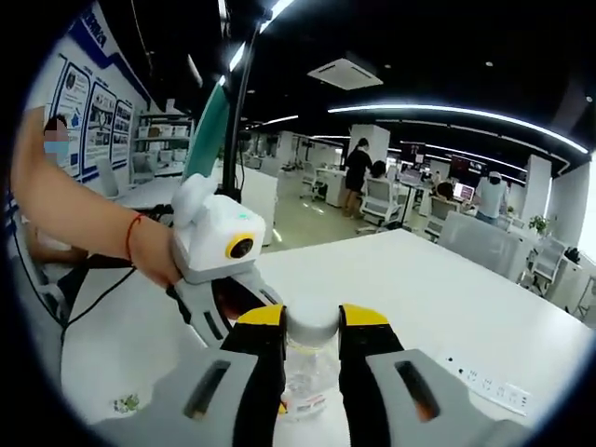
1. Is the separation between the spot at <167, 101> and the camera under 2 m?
Nope.
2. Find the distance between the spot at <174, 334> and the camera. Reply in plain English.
It's 0.20 m away.
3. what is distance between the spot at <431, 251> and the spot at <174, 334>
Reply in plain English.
The distance is about 0.82 m.
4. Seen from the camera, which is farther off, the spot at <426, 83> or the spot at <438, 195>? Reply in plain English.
Probably the spot at <426, 83>.
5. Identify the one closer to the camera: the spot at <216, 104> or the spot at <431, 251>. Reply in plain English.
Closer: the spot at <216, 104>
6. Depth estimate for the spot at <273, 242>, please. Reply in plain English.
The camera is 2.22 m from the spot at <273, 242>.
